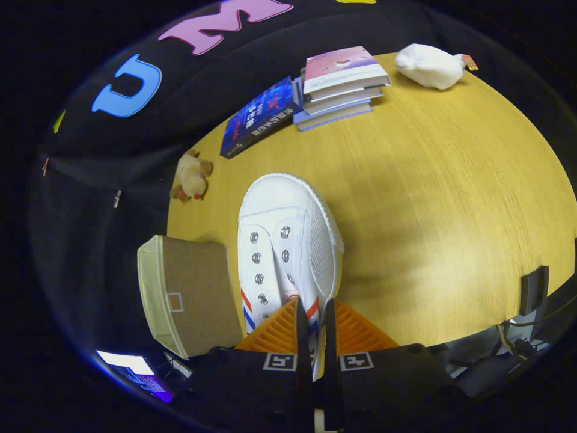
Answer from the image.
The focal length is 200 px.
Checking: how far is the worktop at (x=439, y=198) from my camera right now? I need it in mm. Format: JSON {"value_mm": 216}
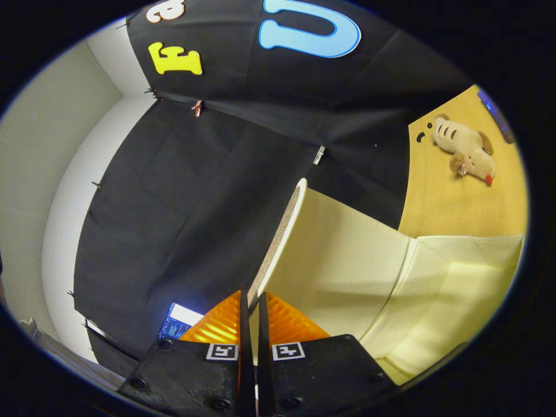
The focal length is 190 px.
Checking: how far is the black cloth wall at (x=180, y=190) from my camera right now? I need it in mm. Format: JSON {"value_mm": 850}
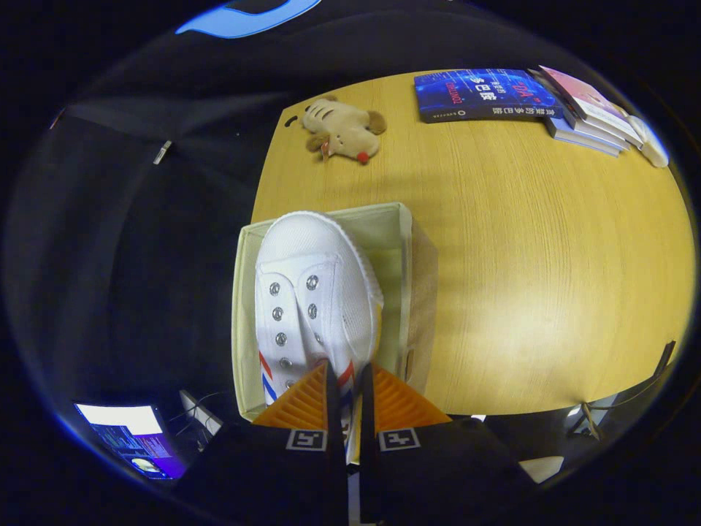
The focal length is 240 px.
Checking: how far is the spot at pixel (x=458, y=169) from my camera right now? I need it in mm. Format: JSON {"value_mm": 324}
